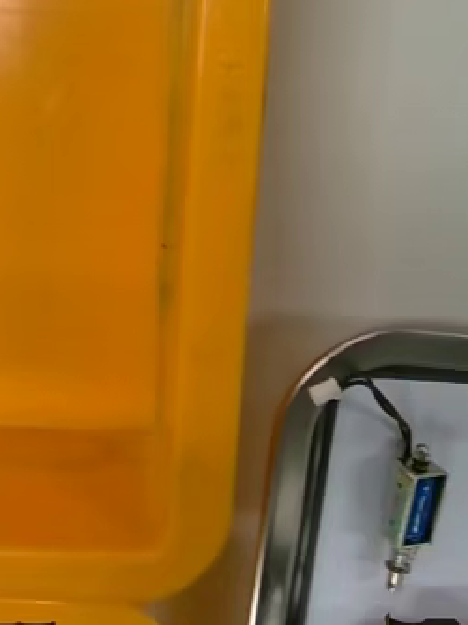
Input: quick check: the point at <92, 493> or the point at <377, 590> closer to cam?
Output: the point at <92, 493>
Input: How far into the scene is the point at <103, 562>, counting from the camera?
Output: ~19.8cm
Input: Depth estimate for the point at <321, 491>, please.
Output: ~26.9cm
Input: What's the straight distance from the point at <276, 438> over to the point at <92, 493>?
Output: ~5.9cm
Input: In the actual world, the point at <321, 491> is how far from the point at <377, 590>?
Output: ~5.0cm
Input: Tell me the distance between the camera and the point at <234, 610>.
Output: ~28.2cm
